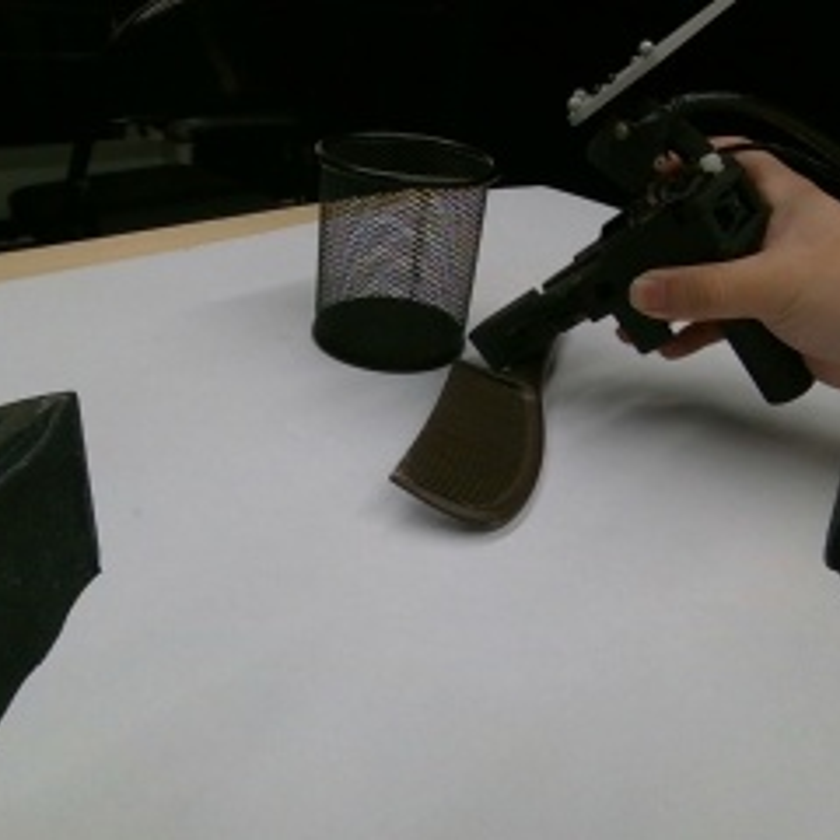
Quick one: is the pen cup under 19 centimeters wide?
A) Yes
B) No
A
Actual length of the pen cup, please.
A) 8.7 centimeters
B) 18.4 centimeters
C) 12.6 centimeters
C
